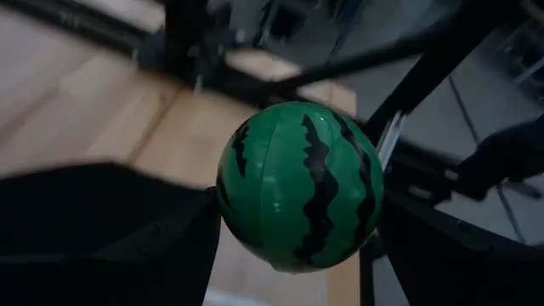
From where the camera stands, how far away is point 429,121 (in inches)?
96.75

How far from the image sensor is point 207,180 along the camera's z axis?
1.271ft

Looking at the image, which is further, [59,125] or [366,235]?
[59,125]

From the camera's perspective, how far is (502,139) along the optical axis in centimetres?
49.2

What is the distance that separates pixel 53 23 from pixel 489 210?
2.65m

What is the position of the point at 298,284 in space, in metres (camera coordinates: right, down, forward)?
(0.031, 0.161, 0.342)

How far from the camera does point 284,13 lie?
2.31 metres

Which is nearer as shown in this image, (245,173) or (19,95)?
(245,173)

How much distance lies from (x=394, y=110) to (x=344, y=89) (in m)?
0.27

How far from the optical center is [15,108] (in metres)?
0.35

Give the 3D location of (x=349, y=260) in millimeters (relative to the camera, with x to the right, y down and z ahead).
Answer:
(108, 150, 391)

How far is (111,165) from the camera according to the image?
0.34m

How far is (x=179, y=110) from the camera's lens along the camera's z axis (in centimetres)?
45.0

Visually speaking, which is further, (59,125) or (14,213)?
(59,125)

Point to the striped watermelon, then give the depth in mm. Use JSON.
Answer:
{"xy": [299, 186], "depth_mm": 81}

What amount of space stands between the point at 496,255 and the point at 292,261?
0.05m

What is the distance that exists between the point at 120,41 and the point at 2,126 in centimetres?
23.0

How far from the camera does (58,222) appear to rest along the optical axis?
0.936 ft
